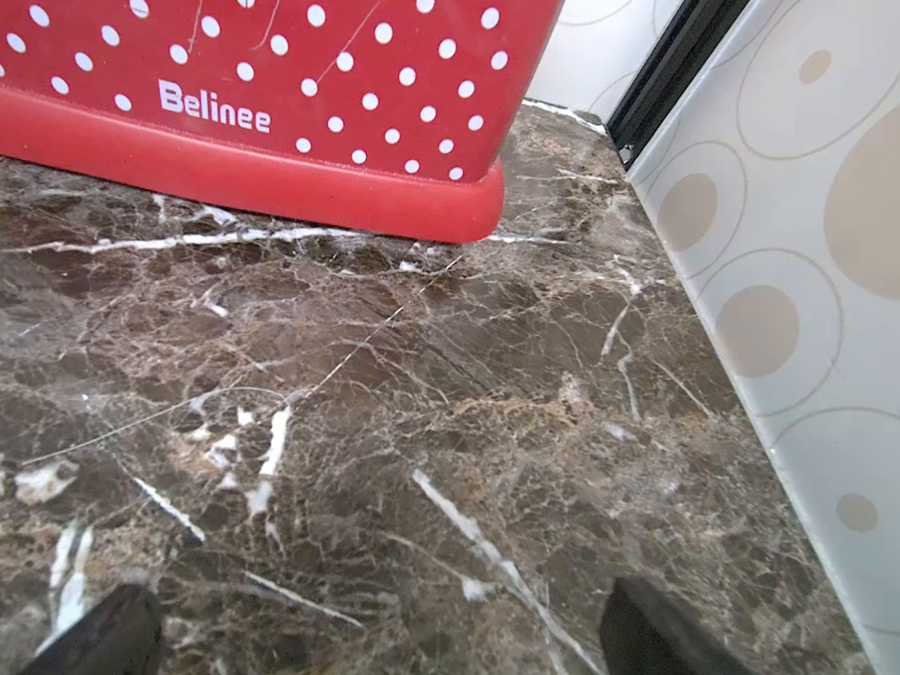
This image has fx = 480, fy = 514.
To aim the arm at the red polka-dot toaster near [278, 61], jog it 4.1 centimetres to the left and 9.3 centimetres up.
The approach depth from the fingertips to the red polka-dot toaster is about 14.0 centimetres.
